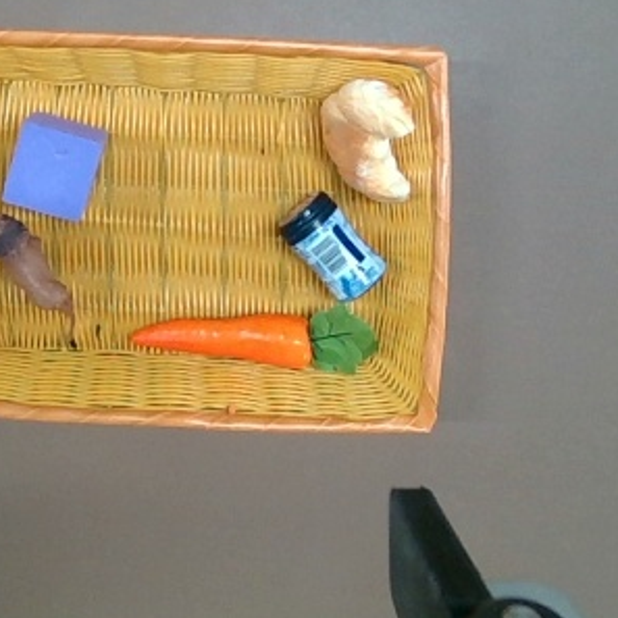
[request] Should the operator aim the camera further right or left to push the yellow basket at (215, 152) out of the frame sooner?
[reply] right
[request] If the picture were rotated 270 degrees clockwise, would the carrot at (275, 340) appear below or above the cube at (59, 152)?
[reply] above
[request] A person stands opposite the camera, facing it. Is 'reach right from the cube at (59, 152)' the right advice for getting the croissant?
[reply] no
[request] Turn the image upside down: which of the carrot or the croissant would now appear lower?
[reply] the croissant
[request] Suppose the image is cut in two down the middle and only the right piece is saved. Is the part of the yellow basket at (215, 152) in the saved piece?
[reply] no
